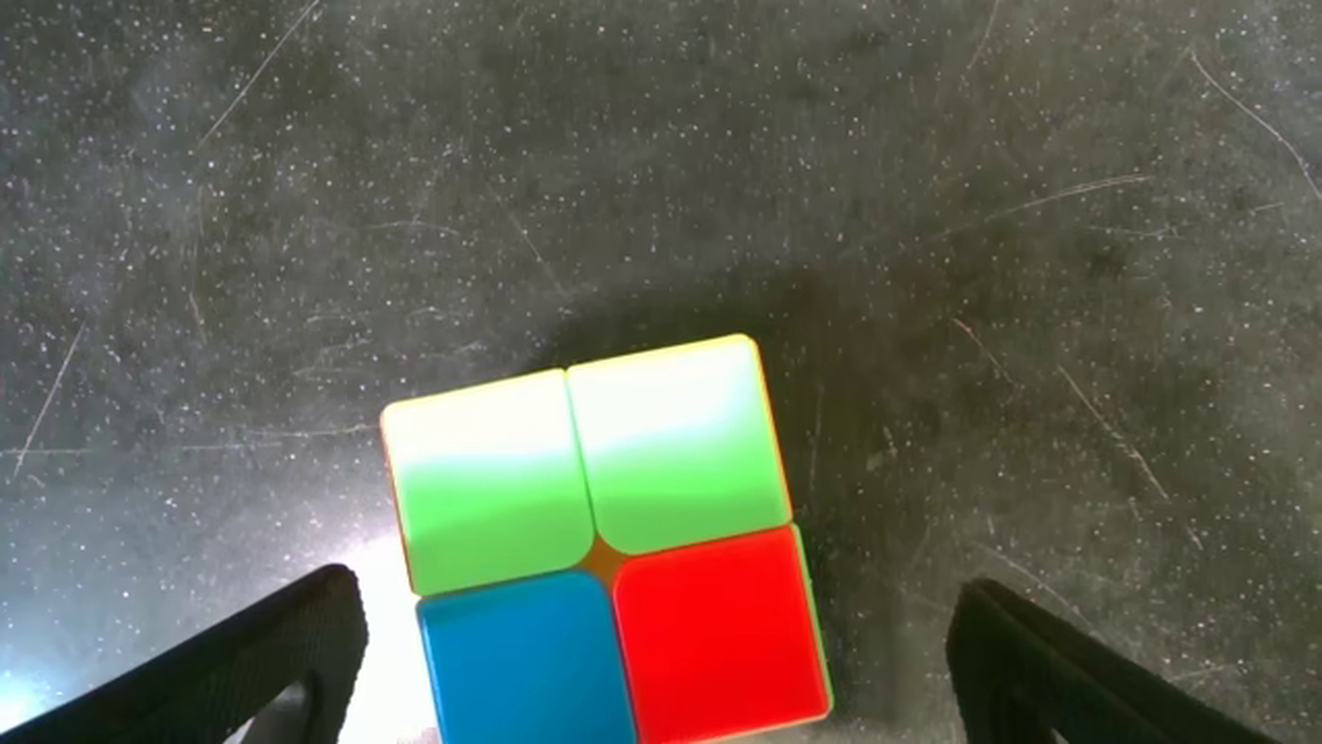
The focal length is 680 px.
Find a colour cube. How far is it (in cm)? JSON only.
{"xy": [604, 548], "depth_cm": 8.4}
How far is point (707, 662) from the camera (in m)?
0.083
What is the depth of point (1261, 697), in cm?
13.0
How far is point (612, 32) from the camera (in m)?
0.139
